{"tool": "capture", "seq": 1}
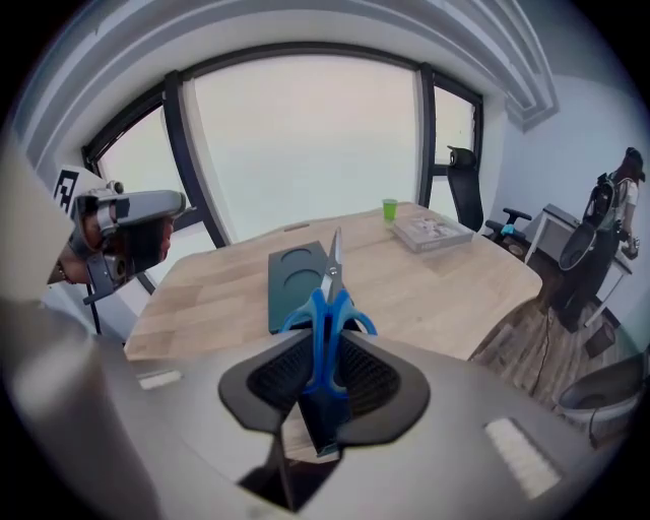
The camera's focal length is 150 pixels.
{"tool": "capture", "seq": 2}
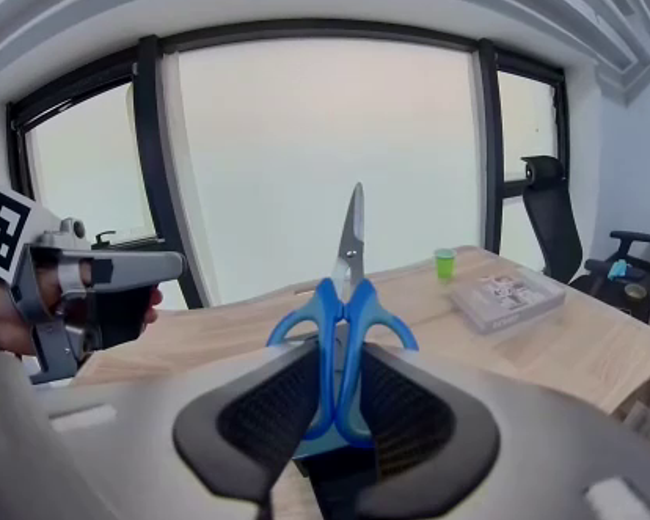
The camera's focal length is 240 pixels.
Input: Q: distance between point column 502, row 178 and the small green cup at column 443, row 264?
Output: Close to 92.3 centimeters.
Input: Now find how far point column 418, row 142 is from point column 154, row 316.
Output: It's about 126.7 centimeters.
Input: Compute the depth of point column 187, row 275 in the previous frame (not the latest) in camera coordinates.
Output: About 51.6 centimeters from the camera.
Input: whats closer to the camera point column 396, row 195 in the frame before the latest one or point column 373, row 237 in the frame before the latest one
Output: Should be point column 373, row 237 in the frame before the latest one.
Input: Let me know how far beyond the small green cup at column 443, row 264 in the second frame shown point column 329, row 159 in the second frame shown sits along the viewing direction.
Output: About 31.2 centimeters further away.
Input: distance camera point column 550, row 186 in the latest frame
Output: The camera is 88.6 centimeters from point column 550, row 186 in the latest frame.
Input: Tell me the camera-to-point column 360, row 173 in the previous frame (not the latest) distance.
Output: Around 104.7 centimeters.
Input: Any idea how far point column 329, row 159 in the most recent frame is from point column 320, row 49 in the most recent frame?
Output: It's about 52.2 centimeters.
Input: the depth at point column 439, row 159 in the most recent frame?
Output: Around 112.8 centimeters.
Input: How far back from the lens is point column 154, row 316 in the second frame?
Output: About 22.1 centimeters.
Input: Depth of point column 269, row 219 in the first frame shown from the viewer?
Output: Looks like 105.1 centimeters.
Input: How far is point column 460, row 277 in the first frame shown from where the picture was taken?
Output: It's roughly 33.8 centimeters from the lens.
